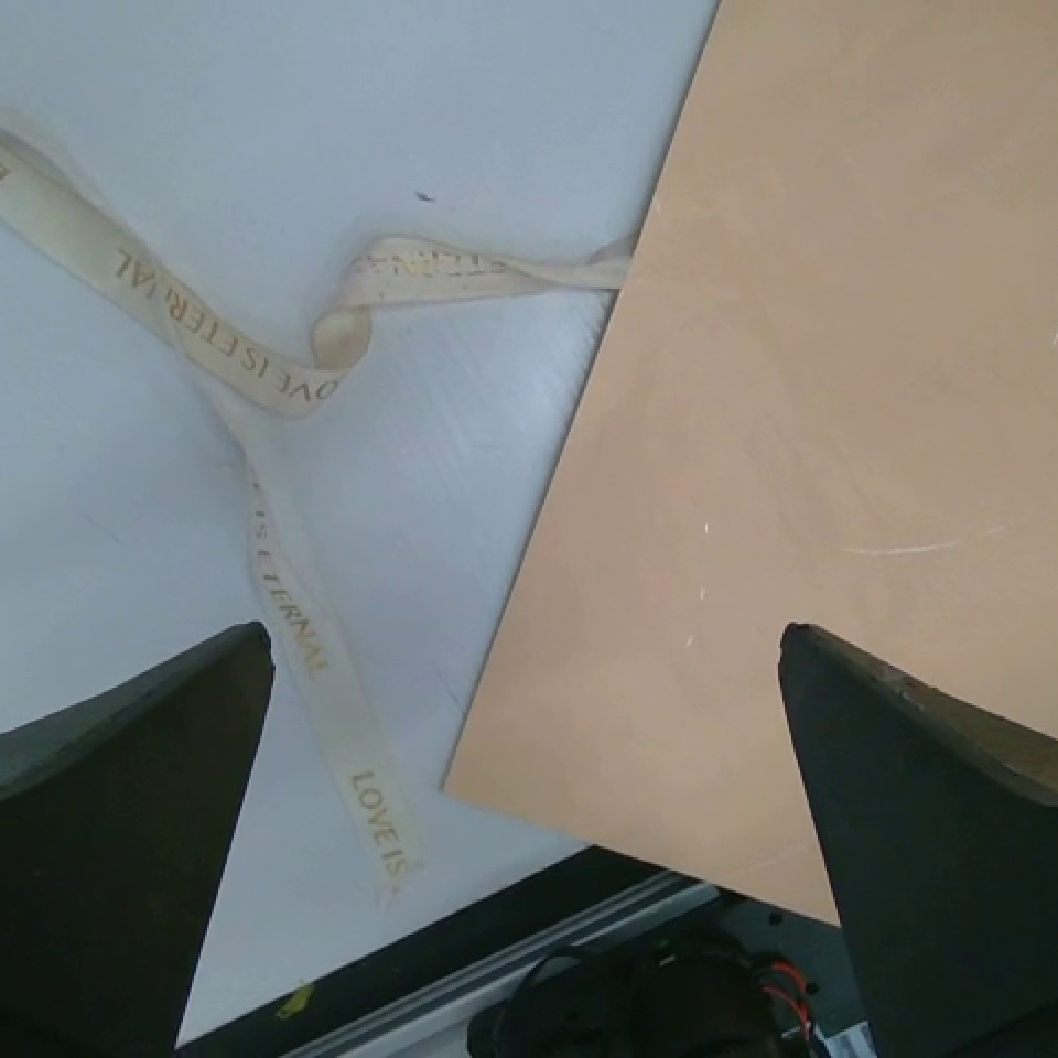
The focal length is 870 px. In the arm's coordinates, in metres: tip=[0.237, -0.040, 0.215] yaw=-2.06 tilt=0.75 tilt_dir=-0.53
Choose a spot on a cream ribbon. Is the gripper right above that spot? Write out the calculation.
Cream ribbon: pixel (20, 170)
Spot straight below the gripper: (512, 510)
Gap right in the image ≈ -0.178 m
Gap up in the image ≈ 0.126 m
Image right, in the arm's axes = (cos(yaw), sin(yaw)) = (cos(-2.06), sin(-2.06)) = (-0.470, -0.883)
Image up, in the arm's axes = (-sin(yaw), cos(yaw)) = (0.883, -0.470)
Move = gap right × image right + gap up × image up = -0.178 × (-0.470, -0.883) + 0.126 × (0.883, -0.470) = (0.195, 0.098) m
Goal = tip + move = (0.237, -0.040) + (0.195, 0.098) = (0.432, 0.058) m
Distance to move = √(0.195² + 0.098²) = 0.218 m
Lined up (within 0.02 m)? 0.218 ≥ 0.02, so no
